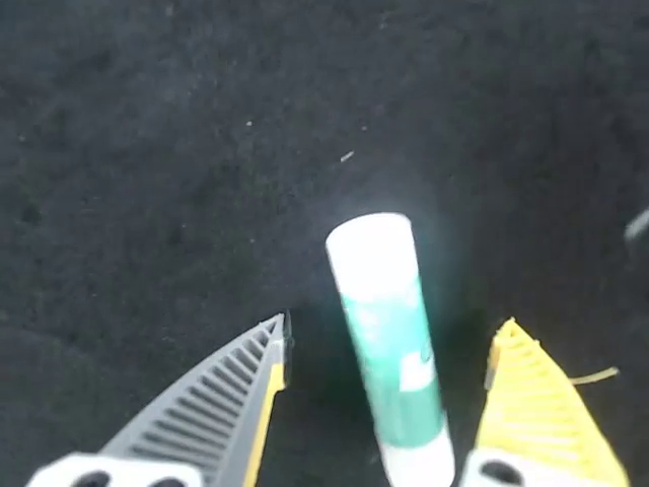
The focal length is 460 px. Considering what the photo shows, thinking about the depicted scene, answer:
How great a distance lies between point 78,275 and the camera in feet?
0.433

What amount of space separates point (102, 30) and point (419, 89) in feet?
0.250

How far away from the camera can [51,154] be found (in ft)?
0.389

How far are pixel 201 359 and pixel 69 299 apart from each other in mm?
42

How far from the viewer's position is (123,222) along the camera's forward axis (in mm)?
126

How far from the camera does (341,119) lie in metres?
0.117

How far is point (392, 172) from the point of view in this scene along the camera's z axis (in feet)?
0.401

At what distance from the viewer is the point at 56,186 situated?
0.122 meters

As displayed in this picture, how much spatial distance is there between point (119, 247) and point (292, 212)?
4.9cm

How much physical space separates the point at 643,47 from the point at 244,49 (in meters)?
0.097

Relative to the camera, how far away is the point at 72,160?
11.9 cm

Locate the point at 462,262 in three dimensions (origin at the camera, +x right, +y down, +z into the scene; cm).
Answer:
(4.3, 0.7, 13.3)

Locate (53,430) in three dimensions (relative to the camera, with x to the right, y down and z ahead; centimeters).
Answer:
(-8.7, 6.4, 15.4)

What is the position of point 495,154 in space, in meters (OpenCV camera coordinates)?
(0.048, -0.022, 0.121)

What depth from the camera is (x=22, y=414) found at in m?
0.152

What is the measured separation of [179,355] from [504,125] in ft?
0.375

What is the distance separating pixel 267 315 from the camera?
13.9cm
